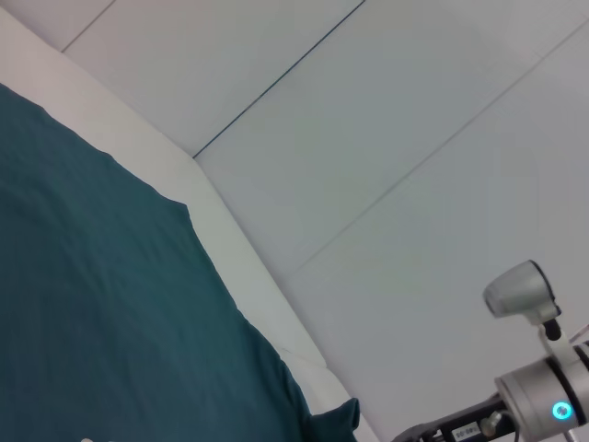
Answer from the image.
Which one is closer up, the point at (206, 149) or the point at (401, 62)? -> The point at (401, 62)
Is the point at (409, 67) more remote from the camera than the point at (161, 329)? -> Yes
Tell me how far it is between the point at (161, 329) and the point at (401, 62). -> 0.760m
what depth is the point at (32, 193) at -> 0.489m
